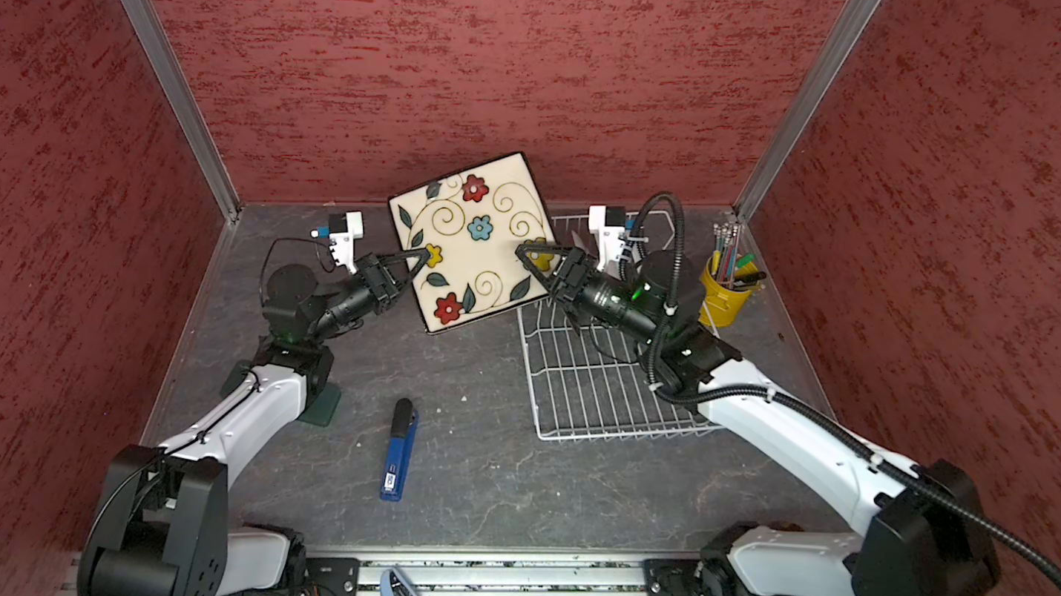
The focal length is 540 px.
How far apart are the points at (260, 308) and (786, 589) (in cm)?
65.6
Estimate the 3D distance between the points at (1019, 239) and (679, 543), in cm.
59.2
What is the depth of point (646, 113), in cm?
109.1
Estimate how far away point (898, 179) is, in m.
0.84
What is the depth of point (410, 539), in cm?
79.2
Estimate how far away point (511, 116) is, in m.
1.08
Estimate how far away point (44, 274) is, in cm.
71.6
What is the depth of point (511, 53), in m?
0.98
